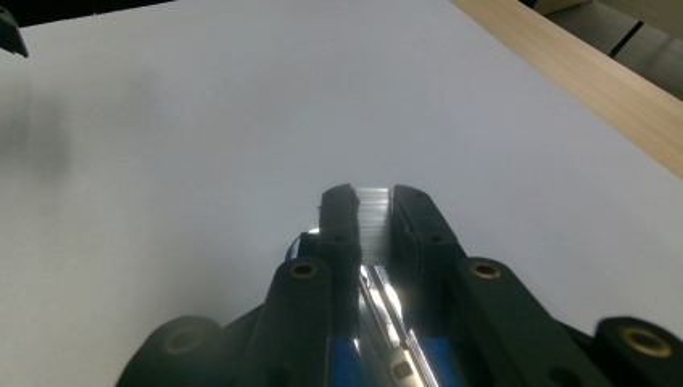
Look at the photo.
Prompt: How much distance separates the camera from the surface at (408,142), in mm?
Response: Around 232 millimeters.

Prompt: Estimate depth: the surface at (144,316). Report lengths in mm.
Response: I'd estimate 170 millimeters.

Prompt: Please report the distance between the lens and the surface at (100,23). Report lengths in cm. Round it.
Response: About 35 centimeters.

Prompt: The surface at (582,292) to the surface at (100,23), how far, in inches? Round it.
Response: I'd say 18 inches.

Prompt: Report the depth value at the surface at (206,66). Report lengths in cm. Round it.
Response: 29 centimeters, roughly.

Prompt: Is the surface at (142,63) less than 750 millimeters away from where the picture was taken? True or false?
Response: True

